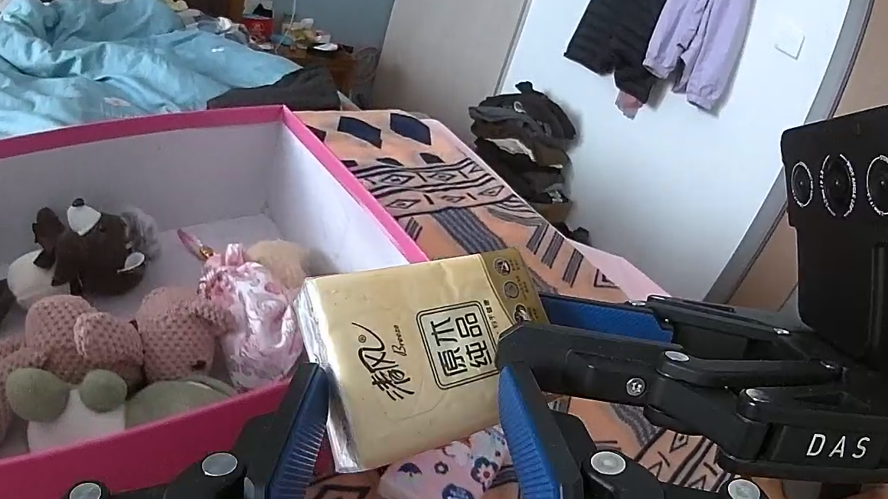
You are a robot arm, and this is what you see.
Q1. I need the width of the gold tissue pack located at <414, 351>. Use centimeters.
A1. 5.0 cm

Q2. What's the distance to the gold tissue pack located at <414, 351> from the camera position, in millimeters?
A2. 122 mm

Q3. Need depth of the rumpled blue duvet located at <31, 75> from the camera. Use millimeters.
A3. 788 mm

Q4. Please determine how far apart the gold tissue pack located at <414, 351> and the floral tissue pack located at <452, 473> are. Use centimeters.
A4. 14.9 cm

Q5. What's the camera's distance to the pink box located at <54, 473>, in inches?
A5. 4.4 in

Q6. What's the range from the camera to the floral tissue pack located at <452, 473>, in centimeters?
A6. 23.7 cm

